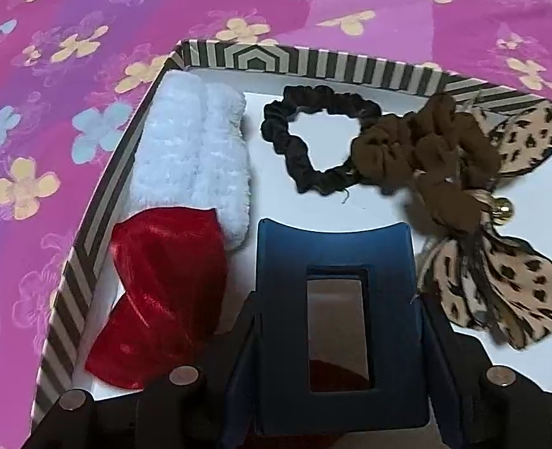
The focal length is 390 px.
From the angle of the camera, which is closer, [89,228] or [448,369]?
[448,369]

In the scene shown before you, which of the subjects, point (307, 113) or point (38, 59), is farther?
point (38, 59)

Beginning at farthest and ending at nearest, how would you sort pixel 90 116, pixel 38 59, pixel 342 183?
1. pixel 38 59
2. pixel 90 116
3. pixel 342 183

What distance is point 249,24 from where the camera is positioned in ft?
0.85

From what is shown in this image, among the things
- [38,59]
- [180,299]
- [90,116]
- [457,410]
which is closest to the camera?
[457,410]

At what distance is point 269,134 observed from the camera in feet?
0.64

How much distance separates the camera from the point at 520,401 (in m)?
0.06

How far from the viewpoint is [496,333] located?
0.15 meters

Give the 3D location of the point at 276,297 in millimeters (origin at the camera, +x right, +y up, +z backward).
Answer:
(0, -20, -107)

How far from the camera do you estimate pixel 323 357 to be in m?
0.15

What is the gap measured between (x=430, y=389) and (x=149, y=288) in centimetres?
9.6

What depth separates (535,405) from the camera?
0.191 feet

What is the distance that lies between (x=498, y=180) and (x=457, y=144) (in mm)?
28

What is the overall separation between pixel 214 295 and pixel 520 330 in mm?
120

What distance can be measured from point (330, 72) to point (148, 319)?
0.491ft

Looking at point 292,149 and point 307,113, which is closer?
point 292,149

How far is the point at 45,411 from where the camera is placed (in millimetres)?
108

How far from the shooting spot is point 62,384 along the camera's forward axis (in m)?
0.12

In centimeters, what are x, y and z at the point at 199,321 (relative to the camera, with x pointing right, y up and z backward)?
(-2.7, -3.3, -13.0)

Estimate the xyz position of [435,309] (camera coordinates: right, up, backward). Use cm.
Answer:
(4.3, -2.4, -9.9)

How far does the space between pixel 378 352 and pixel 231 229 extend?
2.91 inches

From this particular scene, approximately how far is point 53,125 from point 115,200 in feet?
0.34

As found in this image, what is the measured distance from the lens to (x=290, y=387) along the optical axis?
0.313ft
